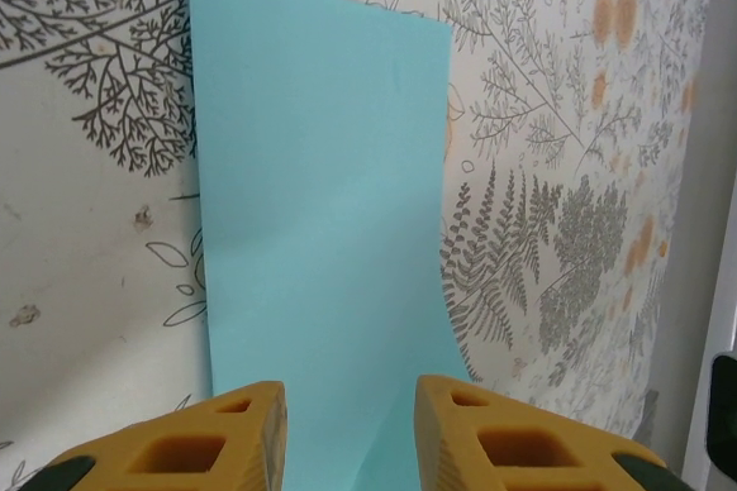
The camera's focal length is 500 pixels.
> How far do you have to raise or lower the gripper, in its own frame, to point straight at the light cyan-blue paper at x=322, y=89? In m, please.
up by 0.047
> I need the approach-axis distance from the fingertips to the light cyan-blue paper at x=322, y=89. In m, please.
0.059
